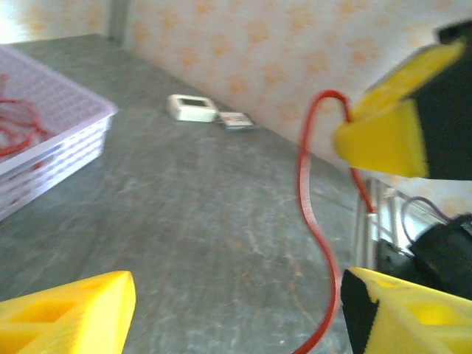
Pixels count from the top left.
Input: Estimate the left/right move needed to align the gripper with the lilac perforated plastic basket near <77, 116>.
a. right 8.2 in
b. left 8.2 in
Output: b
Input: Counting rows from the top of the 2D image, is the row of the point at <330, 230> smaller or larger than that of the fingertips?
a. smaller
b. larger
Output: a
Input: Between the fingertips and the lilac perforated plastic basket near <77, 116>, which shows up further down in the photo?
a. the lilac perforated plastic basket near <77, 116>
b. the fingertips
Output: b
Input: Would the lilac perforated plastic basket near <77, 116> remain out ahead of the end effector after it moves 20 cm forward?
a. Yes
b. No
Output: a
